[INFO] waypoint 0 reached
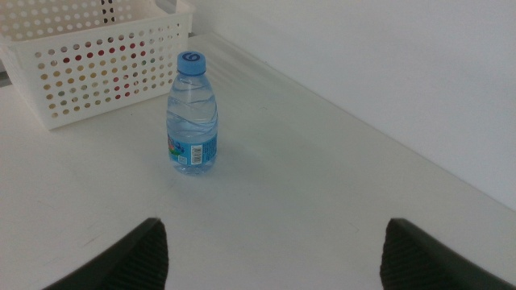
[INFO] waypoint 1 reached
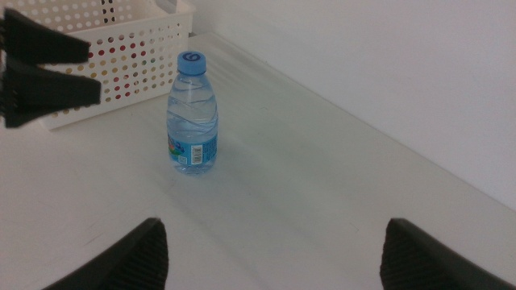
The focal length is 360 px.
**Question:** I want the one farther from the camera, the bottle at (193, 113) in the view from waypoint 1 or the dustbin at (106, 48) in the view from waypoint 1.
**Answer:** That's the dustbin.

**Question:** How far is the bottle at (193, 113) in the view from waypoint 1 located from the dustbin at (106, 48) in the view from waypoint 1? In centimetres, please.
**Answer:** They're about 18.0 cm apart.

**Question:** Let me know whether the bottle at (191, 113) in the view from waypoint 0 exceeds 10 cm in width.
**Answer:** No.

